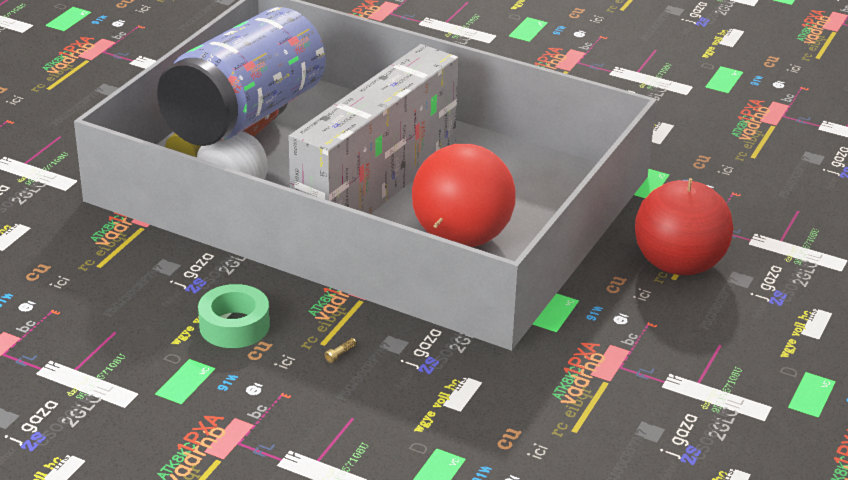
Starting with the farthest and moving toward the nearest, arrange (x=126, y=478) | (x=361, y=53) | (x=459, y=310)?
(x=361, y=53), (x=459, y=310), (x=126, y=478)

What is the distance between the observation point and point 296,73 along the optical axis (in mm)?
1325

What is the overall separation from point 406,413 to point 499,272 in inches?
4.64

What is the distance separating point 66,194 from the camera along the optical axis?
1.346m

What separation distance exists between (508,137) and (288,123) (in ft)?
0.620

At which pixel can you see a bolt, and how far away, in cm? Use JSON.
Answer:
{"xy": [339, 350], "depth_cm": 118.3}

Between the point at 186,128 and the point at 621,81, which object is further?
the point at 621,81

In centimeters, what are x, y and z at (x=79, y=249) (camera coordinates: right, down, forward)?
(-26.4, 0.7, 128.6)

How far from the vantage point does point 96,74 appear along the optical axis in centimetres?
150.3

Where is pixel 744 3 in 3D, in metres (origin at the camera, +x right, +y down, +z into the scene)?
(0.314, -0.232, 1.644)

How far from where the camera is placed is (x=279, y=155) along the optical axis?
4.577 ft

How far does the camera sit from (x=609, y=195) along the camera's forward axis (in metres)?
1.303

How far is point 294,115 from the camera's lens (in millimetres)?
1448

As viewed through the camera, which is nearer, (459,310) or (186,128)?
(459,310)

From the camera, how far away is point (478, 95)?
4.664 feet

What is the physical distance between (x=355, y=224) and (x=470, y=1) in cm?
48.9

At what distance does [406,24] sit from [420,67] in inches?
10.18

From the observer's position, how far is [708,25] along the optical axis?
160.5 cm
